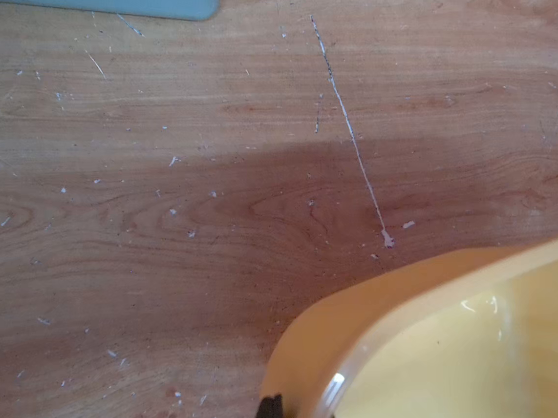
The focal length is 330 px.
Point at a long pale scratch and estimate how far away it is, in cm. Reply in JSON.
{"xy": [389, 240], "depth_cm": 22.4}
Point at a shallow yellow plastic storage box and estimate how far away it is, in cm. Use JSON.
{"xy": [499, 368], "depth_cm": 17.5}
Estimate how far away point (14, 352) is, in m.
0.170
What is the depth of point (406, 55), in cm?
26.4
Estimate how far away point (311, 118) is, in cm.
23.4
